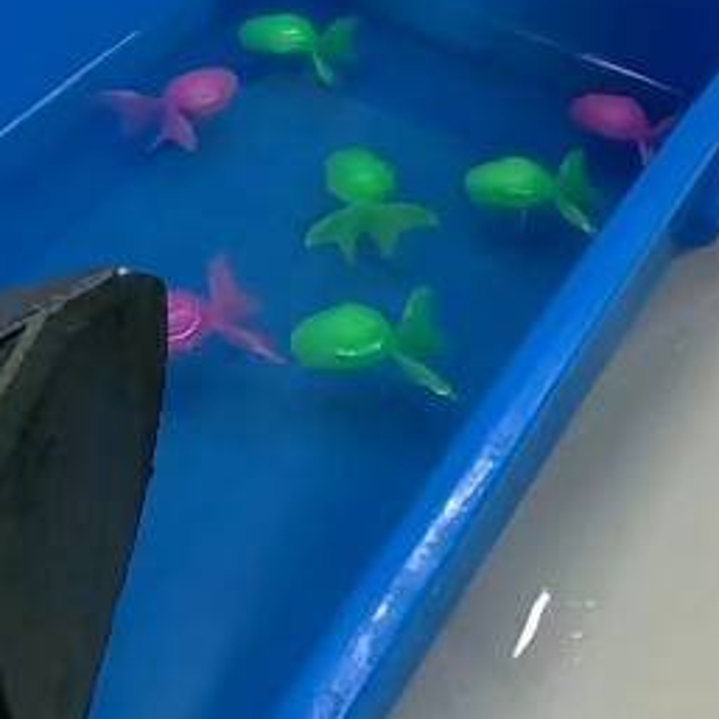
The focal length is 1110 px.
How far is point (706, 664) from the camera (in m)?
0.260
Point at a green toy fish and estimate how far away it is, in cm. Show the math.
Pixel: (510, 183)
Edges: (480, 166), (599, 196)
Span in the image = sqrt((599 - 480)^2 + (196 - 166)^2) = 123 px
Real span: about 3.8 cm
Distance from the camera = focal length * real span / span in the image = 1110 * 3.8 / 123 = 34.3 cm
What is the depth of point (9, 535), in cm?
6.3
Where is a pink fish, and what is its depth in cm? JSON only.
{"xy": [200, 93], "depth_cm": 34.3}
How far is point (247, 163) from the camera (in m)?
0.336
